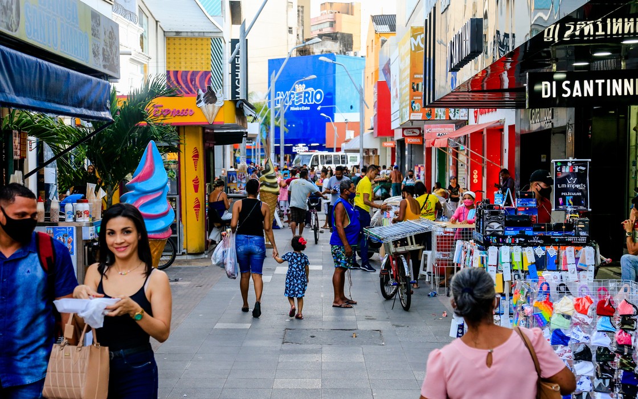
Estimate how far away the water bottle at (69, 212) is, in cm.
754.3
